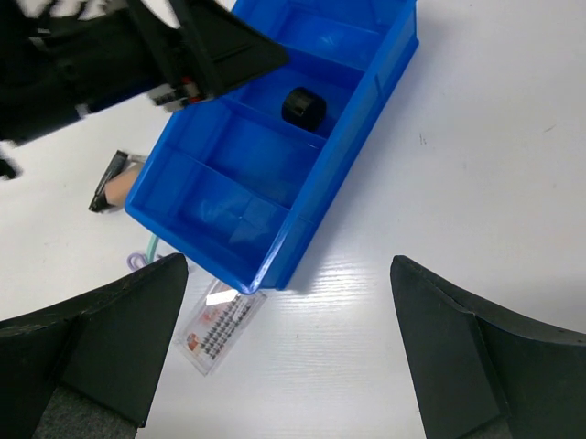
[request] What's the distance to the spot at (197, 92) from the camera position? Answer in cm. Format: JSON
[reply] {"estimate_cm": 25.8}
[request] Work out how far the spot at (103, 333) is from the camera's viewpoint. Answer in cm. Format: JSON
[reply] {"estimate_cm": 8.8}
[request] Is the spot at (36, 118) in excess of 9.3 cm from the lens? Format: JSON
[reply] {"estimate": true}
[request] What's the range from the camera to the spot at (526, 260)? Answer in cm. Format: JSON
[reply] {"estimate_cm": 34.2}
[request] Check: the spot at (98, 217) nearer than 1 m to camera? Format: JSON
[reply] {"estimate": true}
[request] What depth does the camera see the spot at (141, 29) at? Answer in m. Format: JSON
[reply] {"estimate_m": 0.231}
